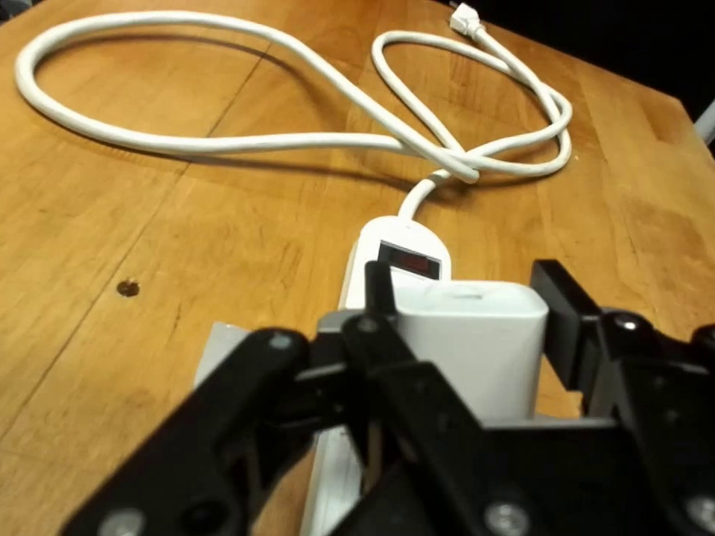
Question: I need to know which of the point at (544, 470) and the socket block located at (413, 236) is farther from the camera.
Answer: the socket block located at (413, 236)

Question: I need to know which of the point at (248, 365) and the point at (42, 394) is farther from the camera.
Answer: the point at (42, 394)

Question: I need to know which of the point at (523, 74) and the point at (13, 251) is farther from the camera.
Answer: the point at (523, 74)

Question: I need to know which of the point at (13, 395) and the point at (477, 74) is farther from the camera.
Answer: the point at (477, 74)

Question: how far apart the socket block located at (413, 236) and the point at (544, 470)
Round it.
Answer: approx. 0.20 metres

